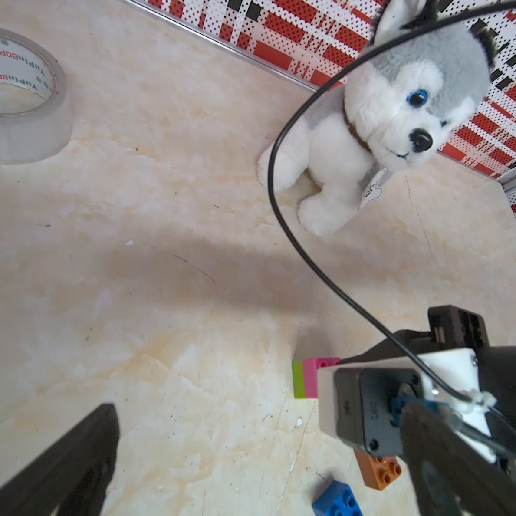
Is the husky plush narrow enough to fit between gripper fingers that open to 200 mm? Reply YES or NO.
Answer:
YES
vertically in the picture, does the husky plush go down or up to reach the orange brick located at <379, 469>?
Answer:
Down
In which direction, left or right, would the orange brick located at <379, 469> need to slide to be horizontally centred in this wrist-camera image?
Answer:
Left
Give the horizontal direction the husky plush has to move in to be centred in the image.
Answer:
Left
